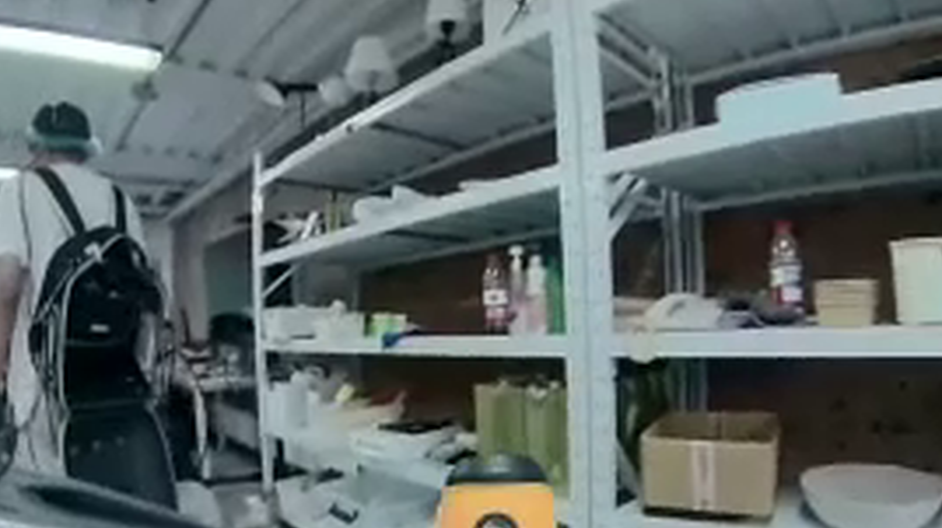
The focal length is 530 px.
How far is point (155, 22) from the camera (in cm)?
247.8
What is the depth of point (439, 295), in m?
2.45
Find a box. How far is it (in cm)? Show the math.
Pixel: (712, 466)
Endpoints: (642, 466), (775, 466)
Size in the image = 775 - 642 = 133 px
True size ≈ 27.4 cm
Depth = focal length * true size / size in the image = 530 * 27.4 / 133 = 109.2 cm
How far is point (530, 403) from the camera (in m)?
1.36
